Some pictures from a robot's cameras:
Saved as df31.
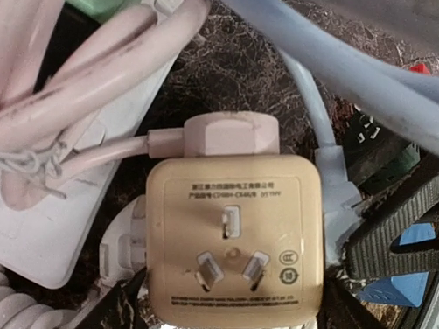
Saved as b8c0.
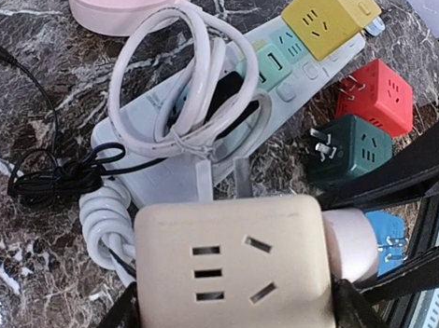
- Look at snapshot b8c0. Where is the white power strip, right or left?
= right
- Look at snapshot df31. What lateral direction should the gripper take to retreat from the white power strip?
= right
